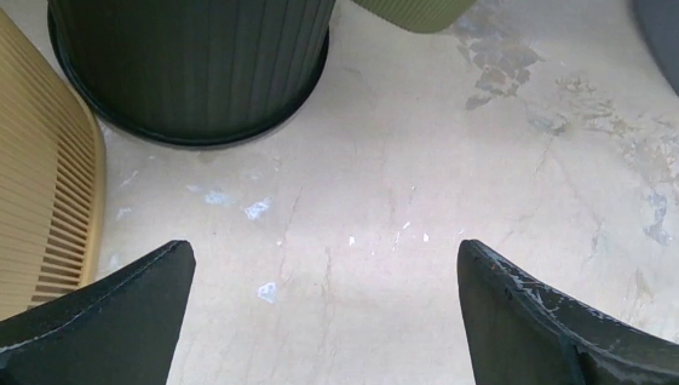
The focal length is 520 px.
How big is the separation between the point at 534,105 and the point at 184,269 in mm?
489

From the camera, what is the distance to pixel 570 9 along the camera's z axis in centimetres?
58.6

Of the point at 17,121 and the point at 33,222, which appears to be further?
the point at 33,222

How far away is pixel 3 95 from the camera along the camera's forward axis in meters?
0.249

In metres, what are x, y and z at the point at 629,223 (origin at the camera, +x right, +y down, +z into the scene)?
(0.309, 0.033, 0.546)

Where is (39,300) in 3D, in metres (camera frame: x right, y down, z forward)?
(-0.182, 0.065, 0.322)

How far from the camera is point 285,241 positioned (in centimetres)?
45.2

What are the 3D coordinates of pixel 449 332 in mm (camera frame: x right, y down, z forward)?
(99, 125, 473)

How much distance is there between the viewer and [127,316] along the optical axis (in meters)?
0.103

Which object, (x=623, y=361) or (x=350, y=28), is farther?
(x=350, y=28)

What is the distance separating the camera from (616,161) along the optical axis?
0.558 m

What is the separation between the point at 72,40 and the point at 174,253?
287 mm

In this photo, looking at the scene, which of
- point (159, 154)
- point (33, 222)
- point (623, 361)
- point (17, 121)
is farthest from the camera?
point (159, 154)

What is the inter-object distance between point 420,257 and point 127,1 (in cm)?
32.3

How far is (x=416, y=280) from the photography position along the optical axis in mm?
475

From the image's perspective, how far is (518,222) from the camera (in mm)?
513

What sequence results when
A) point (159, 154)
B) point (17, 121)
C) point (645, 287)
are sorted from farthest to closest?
1. point (645, 287)
2. point (159, 154)
3. point (17, 121)

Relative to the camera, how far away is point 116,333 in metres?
0.098

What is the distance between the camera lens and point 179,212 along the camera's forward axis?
17.15 inches

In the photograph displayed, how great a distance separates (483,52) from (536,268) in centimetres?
22.8

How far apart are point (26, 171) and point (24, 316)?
21.9 cm

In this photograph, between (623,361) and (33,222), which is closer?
(623,361)

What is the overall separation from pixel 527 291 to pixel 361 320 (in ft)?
1.190
